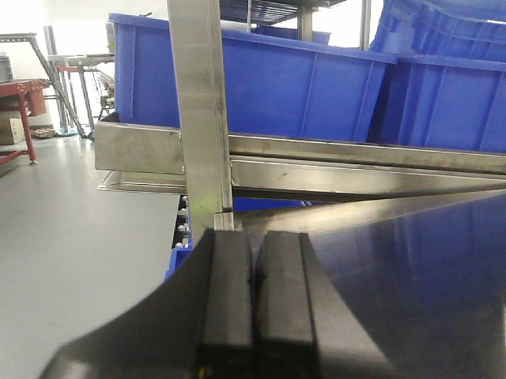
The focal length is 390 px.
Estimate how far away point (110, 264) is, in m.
1.633
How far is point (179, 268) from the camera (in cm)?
9.5
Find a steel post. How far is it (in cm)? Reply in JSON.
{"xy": [202, 110], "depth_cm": 48.3}
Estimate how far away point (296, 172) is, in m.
0.536
